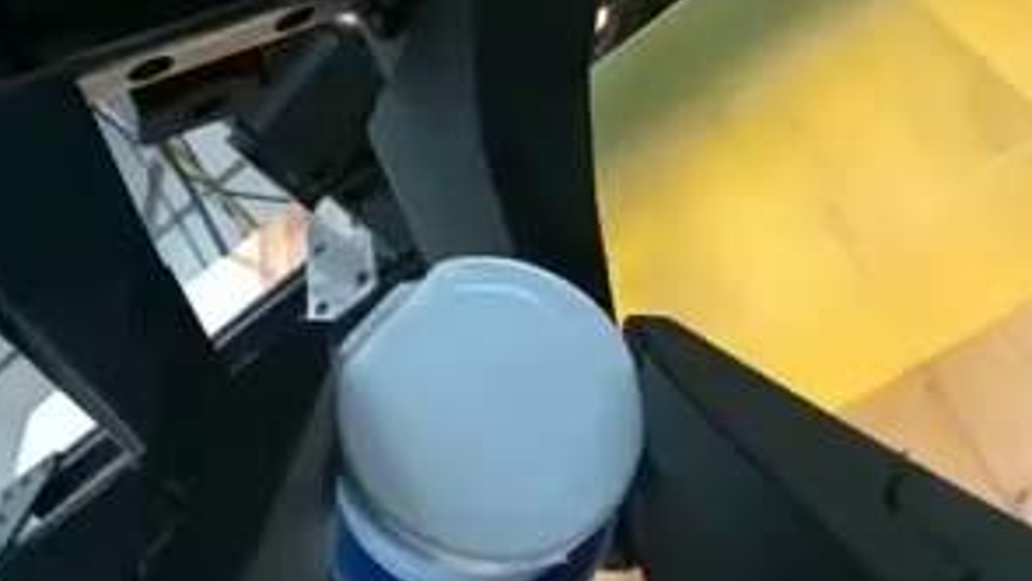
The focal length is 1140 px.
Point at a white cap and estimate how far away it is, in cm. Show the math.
Location: (491, 397)
Edge pixels: (489, 260), (489, 565)
Span in pixels = 565 - 260 = 305 px
Physical span ≈ 2.6 cm
Distance from the camera = focal length × physical span / span in pixels = 1140 × 2.6 / 305 = 9.7 cm
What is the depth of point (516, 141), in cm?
13.4
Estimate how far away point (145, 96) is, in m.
0.15
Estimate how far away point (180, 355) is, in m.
0.12
